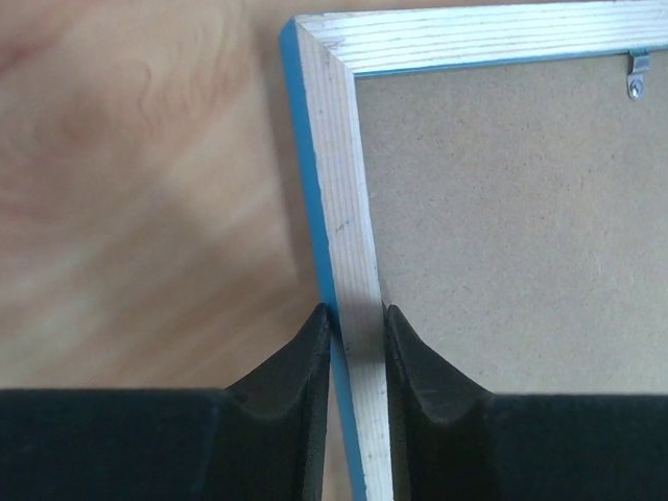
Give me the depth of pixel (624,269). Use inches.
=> 7.0
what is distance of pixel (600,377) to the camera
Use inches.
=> 7.3
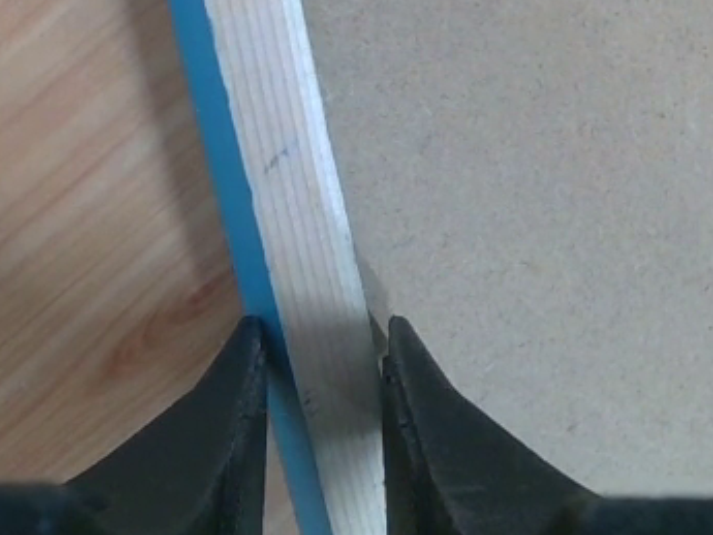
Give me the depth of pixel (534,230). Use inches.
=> 6.5
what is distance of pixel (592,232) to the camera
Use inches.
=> 6.7
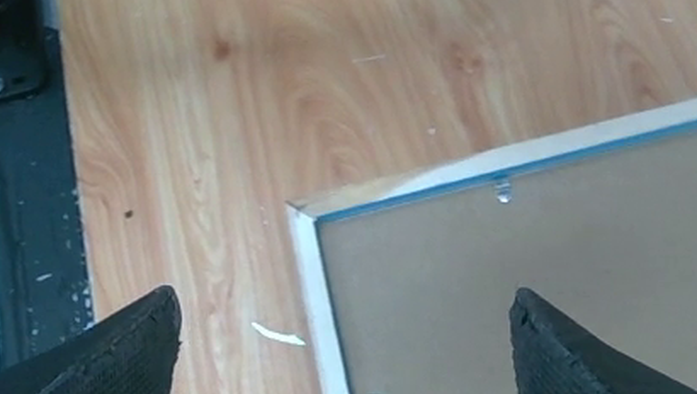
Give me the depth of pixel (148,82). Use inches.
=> 20.4
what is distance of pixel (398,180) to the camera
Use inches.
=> 17.5
